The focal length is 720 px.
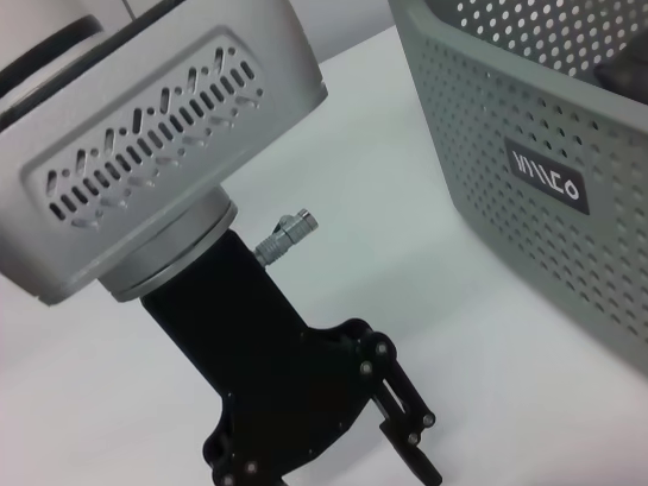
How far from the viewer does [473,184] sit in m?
0.409

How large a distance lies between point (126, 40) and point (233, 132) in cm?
3.8

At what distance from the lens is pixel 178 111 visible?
20.4cm

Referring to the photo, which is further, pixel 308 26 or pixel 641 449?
pixel 308 26

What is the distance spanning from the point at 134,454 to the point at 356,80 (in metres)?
0.422

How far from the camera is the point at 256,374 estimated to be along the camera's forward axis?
259 millimetres

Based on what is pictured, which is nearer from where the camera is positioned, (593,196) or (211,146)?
(211,146)

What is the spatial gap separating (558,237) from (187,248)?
0.605 feet

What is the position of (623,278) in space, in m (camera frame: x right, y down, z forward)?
(0.124, 0.015, 0.302)

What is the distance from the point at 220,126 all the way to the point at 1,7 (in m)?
0.070

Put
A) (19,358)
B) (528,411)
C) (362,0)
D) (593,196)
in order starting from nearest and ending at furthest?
(593,196) → (528,411) → (19,358) → (362,0)

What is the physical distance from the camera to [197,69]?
0.667ft

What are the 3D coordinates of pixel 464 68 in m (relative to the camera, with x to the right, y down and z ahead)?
(0.066, -0.082, 0.341)

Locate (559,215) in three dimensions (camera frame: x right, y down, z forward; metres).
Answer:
(0.105, -0.012, 0.325)

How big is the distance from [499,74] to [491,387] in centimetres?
16.0

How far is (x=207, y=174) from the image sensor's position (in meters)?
0.214

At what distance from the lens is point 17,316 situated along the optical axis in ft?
1.928

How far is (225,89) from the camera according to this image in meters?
0.208

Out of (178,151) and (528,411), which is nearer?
(178,151)

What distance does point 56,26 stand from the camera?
0.700 feet

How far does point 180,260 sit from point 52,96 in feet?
0.213

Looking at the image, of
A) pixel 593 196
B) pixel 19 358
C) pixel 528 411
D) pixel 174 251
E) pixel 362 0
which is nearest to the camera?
pixel 174 251

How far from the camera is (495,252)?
17.00 inches
